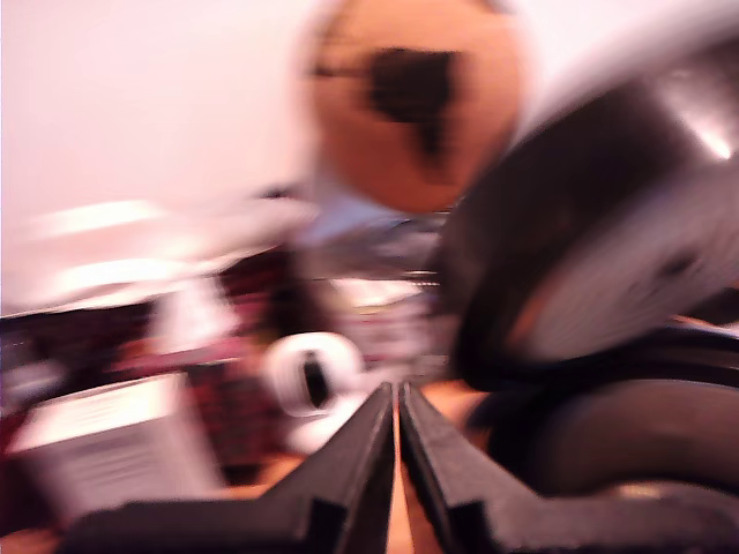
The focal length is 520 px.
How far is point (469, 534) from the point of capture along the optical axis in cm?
6.2

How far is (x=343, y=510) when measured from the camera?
73mm

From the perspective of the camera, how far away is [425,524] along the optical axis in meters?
0.093

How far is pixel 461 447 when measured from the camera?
9.5 cm

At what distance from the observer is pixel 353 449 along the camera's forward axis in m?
0.095

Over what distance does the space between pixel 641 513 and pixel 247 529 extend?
0.041 metres

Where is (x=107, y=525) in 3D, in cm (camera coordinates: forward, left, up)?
(5.6, 2.8, -2.7)

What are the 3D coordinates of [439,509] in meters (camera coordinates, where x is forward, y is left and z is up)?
(0.079, -0.010, -0.035)

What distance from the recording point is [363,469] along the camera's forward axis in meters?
0.088

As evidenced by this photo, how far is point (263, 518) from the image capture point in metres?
0.056

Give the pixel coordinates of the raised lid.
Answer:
[601, 221]

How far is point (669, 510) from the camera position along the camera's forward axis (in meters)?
0.055
